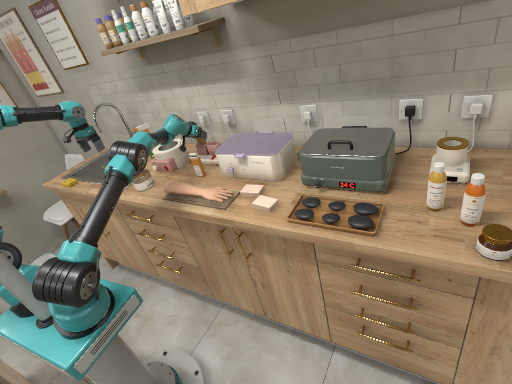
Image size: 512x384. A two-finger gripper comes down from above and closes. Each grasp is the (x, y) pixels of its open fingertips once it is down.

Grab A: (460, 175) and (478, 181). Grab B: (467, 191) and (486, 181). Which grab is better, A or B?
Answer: B

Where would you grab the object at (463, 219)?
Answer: [[466, 183], [486, 188]]

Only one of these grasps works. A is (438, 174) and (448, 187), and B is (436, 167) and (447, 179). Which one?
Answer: B

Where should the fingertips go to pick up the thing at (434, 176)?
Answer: [[422, 174], [453, 172]]

